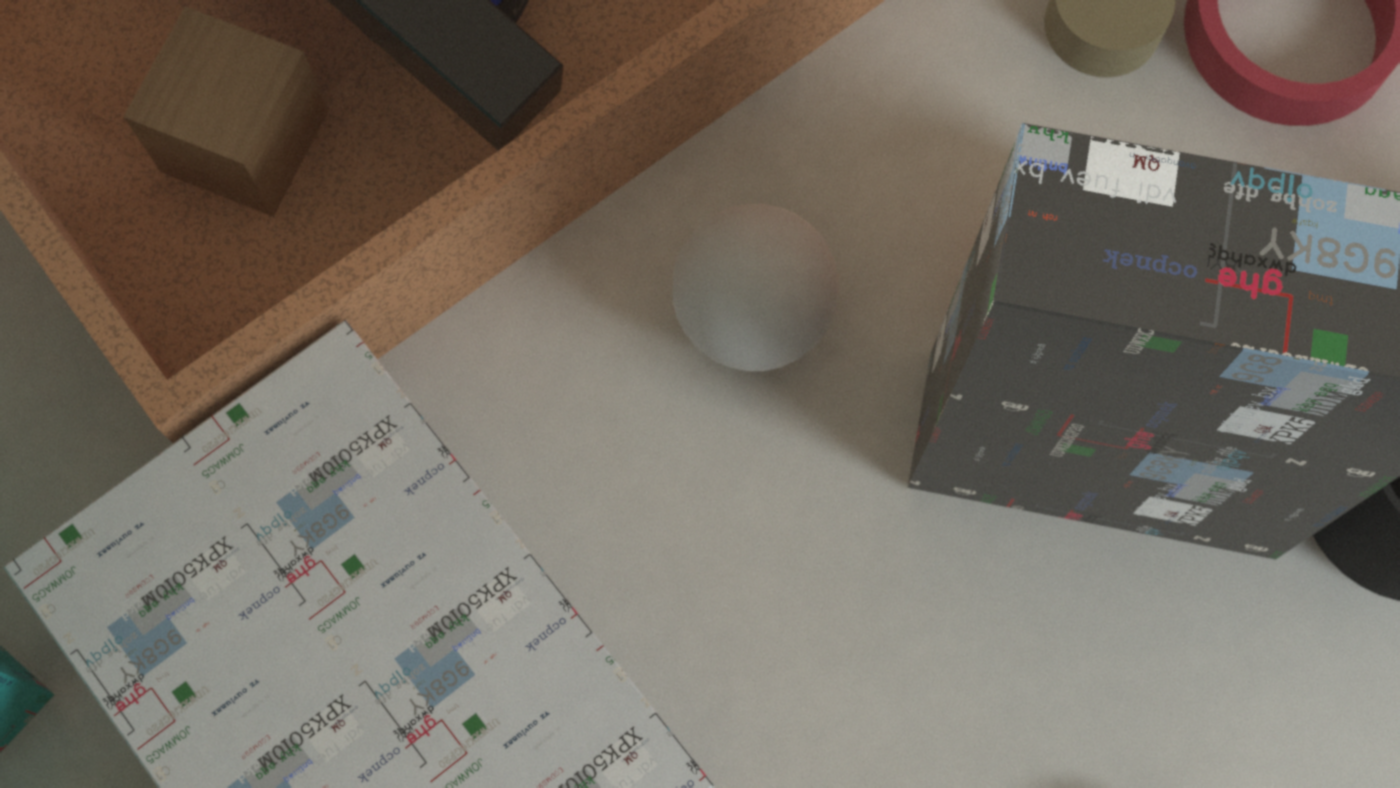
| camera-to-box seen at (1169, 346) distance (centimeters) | 53.2 |
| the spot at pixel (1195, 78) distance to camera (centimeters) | 79.1 |
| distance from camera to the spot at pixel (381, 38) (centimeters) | 72.6 |
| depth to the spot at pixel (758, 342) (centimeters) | 70.1 |
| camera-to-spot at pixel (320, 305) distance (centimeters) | 67.7 |
